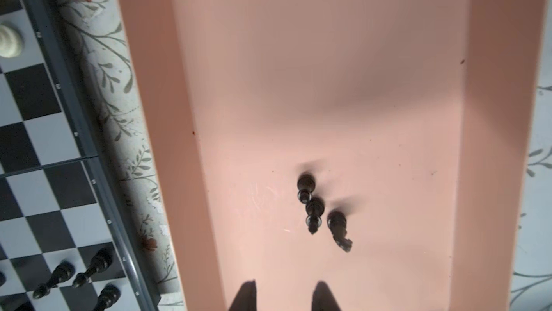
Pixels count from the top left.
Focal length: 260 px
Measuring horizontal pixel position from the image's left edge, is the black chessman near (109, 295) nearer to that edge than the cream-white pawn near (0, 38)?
no

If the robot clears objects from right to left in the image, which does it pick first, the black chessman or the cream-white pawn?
the black chessman

